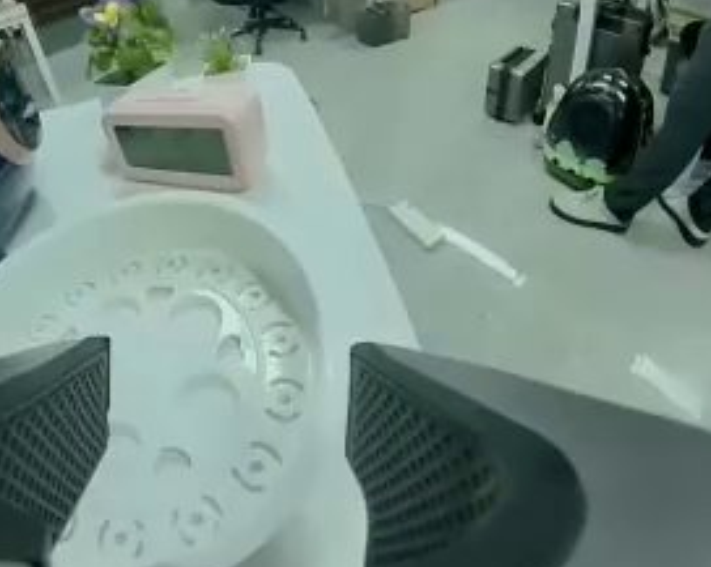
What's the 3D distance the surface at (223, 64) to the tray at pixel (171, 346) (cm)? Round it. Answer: 30 cm.
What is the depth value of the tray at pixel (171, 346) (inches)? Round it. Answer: 8 in.
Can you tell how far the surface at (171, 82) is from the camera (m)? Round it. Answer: 0.33 m.
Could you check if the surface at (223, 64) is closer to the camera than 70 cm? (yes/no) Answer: Yes.
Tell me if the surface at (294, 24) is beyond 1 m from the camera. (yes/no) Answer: Yes.
